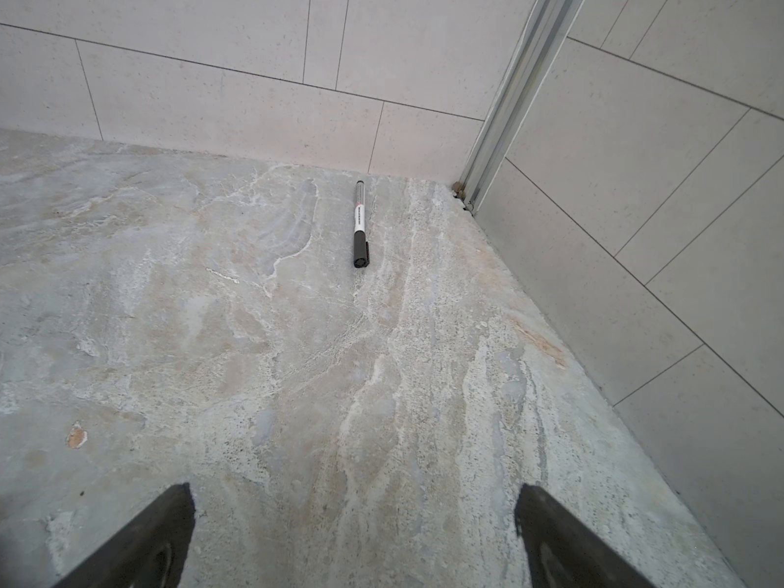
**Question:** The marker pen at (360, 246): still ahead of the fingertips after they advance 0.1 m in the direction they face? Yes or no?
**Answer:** yes

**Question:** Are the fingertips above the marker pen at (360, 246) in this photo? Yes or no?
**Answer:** no

